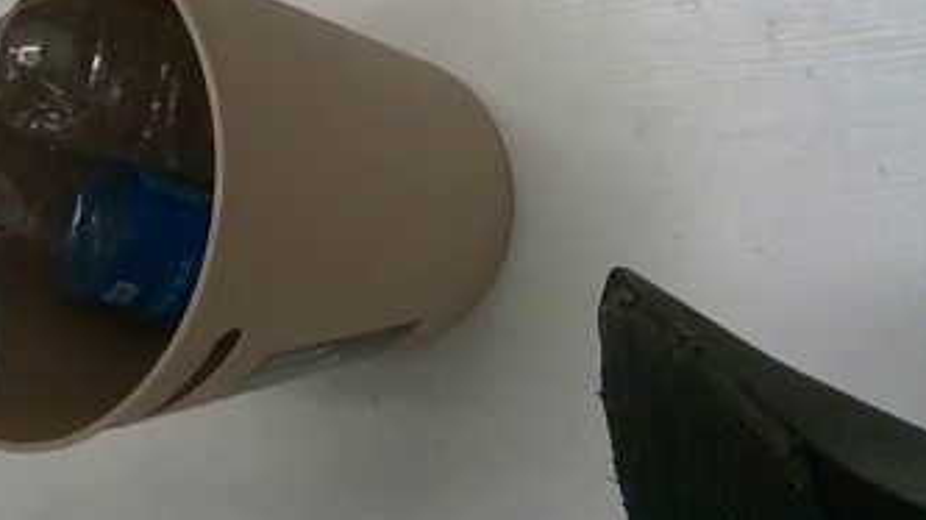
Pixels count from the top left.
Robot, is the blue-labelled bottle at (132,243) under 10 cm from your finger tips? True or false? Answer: False.
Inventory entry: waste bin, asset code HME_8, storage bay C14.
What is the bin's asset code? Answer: HME_8
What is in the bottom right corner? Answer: It is a black gripper finger with a textured pad.
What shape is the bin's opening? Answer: The opening is round.
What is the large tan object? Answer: It is a plastic bin lying on its side.
